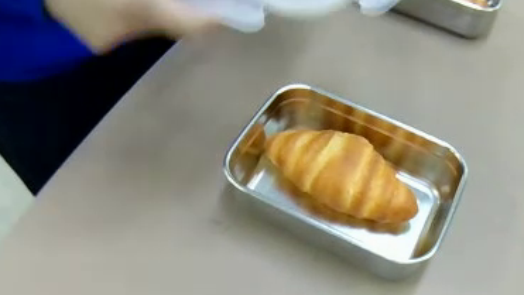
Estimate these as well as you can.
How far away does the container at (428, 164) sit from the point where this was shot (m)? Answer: 0.452 meters.
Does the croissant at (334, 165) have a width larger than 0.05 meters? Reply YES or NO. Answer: YES.
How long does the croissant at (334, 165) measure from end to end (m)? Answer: 0.139 meters.
